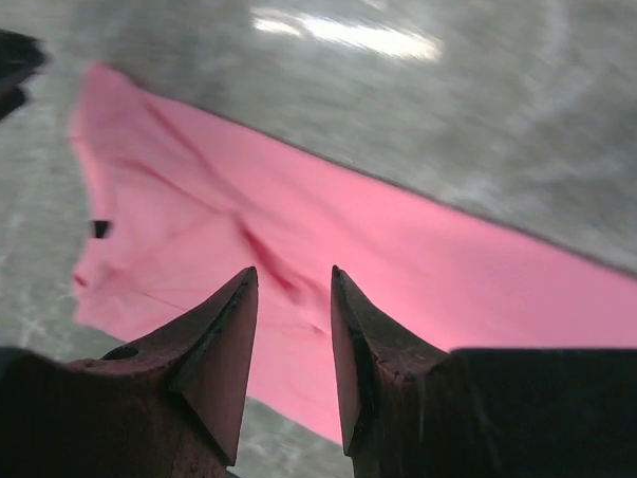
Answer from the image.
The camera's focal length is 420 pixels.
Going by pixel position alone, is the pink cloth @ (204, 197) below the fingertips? No.
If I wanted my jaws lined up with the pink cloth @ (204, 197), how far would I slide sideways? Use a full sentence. The sideways correction needed to align the end effector with the pink cloth @ (204, 197) is 7.2 cm to the left.
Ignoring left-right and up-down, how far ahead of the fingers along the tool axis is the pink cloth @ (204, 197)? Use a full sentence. Only counting the approach direction, the pink cloth @ (204, 197) is forward of the fingertip plane by 13.3 cm.
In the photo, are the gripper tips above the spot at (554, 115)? No.
